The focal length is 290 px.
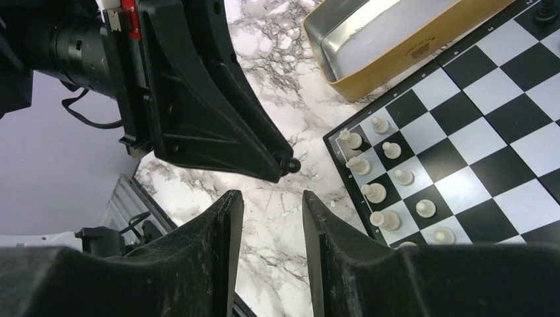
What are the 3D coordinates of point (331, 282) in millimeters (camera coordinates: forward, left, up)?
(62, -11, -26)

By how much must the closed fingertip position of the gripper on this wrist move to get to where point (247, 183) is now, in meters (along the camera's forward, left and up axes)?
(0.279, 0.046, -0.016)

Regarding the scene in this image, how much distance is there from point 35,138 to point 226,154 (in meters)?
0.573

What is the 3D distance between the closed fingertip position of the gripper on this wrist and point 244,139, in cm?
4.9

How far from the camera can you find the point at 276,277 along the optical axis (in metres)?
0.362

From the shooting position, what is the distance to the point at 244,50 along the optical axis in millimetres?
507

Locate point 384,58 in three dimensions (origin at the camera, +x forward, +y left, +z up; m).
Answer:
(0.286, -0.103, 0.102)

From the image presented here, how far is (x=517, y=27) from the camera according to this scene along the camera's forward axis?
0.804ft

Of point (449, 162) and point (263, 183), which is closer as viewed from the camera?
point (449, 162)

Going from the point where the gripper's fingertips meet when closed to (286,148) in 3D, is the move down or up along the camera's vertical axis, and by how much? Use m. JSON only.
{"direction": "up", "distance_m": 0.027}

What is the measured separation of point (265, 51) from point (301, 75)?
0.328 feet

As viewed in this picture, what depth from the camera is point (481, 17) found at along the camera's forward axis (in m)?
0.266

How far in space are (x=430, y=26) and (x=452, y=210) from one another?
6.64 inches

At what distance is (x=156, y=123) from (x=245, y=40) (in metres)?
0.384

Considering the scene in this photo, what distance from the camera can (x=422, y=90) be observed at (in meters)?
0.283

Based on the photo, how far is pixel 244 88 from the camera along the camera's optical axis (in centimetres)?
19.0

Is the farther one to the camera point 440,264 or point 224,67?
point 224,67

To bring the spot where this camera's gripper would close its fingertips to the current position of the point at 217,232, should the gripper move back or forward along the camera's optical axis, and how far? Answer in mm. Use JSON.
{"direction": "back", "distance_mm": 56}

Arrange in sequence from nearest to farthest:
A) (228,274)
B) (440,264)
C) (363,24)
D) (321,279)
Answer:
(440,264), (321,279), (228,274), (363,24)

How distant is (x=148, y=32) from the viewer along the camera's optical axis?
5.70 inches

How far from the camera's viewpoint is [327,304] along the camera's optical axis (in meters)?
0.067

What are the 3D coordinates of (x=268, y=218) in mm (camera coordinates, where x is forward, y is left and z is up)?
(389, 18, -78)

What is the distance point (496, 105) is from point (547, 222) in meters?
0.099

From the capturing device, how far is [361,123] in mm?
317

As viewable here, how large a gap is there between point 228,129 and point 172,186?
418mm

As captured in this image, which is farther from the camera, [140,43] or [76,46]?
[76,46]

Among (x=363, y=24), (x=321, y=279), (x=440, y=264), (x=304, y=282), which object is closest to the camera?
(x=440, y=264)
